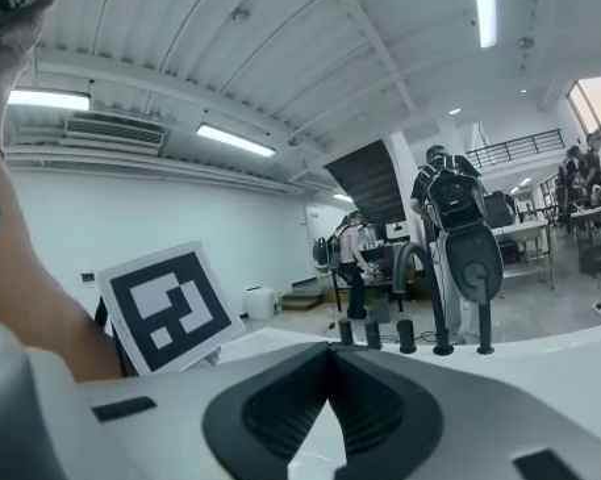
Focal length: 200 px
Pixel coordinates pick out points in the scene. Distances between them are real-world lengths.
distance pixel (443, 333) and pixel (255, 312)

3.22 m

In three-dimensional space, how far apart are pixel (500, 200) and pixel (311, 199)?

4.17 m

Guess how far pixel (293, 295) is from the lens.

3.72 m

